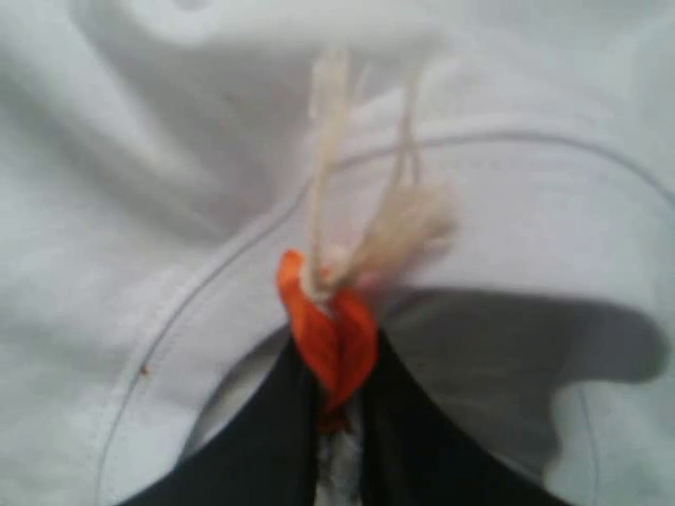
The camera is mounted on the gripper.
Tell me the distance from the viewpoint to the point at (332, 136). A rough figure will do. About 10 cm.
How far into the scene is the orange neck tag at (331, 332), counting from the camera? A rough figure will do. Around 10 cm.
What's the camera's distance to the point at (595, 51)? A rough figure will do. Around 10 cm.
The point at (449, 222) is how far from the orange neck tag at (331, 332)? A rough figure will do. About 3 cm.
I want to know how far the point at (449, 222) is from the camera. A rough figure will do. 10 cm, roughly.
